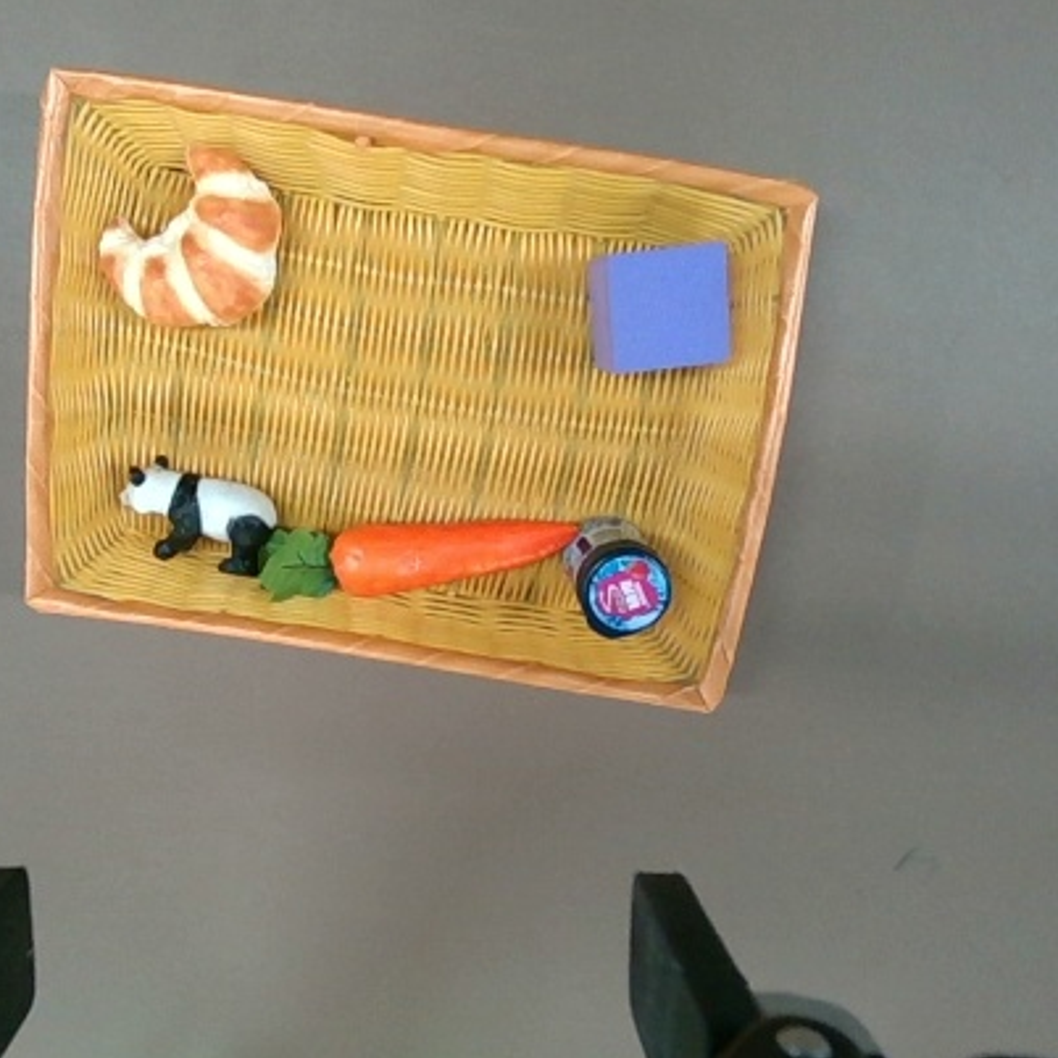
In the picture, would the basket at <414, 377> be moved right or left to get to the croissant?
Options: left | right
-> left
Hey, can you tell me if the basket at <414, 377> is wider than 60 centimetres?
Options: No | Yes
-> No
